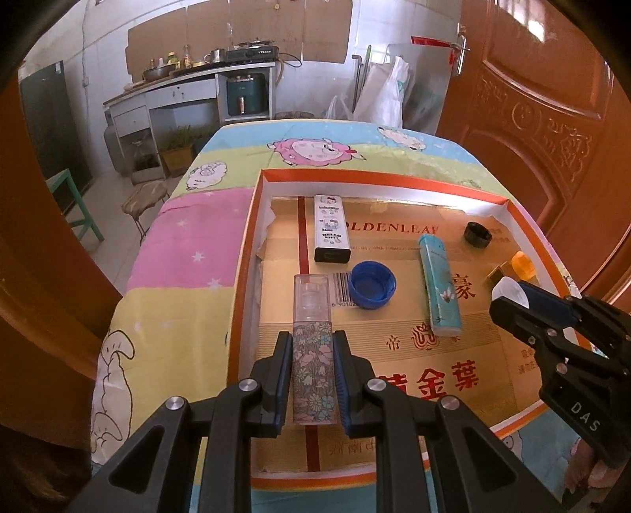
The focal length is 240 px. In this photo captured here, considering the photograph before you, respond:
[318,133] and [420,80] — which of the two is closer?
[318,133]

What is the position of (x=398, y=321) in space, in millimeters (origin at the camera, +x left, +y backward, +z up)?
(-56, -150, -30)

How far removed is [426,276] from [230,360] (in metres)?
0.139

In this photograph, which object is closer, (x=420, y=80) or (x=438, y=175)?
(x=438, y=175)

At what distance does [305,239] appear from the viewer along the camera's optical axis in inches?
7.39

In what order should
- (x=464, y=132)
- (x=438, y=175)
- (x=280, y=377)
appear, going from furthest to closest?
1. (x=464, y=132)
2. (x=438, y=175)
3. (x=280, y=377)

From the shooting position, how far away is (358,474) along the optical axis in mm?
80

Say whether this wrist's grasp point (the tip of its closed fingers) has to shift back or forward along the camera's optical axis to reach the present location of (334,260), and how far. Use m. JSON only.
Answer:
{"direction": "forward", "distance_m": 0.040}

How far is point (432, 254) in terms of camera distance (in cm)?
16.7

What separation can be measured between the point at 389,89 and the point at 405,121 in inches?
13.93

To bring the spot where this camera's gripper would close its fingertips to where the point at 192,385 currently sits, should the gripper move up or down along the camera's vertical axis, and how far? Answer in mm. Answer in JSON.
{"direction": "down", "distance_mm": 29}

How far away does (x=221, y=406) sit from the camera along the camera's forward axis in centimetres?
6.7

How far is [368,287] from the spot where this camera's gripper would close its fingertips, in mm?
53

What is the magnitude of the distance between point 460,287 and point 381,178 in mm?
124

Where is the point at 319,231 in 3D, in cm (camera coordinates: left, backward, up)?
(-0.4, -17.5, 3.3)

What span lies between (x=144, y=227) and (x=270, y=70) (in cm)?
115.8

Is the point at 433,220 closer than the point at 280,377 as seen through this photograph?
No

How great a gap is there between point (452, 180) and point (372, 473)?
0.364m

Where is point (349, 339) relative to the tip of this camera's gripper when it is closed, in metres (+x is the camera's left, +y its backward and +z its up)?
(-0.022, -0.011, -0.003)

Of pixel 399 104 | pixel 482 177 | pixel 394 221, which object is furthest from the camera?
pixel 399 104

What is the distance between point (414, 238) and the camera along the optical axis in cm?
19.9

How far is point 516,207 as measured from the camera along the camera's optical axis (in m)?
0.212

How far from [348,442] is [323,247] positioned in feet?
0.404

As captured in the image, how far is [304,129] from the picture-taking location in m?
0.371

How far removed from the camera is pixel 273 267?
0.552ft

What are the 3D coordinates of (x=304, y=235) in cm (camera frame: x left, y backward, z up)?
(0.7, -19.0, 3.2)

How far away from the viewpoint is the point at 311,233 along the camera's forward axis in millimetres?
192
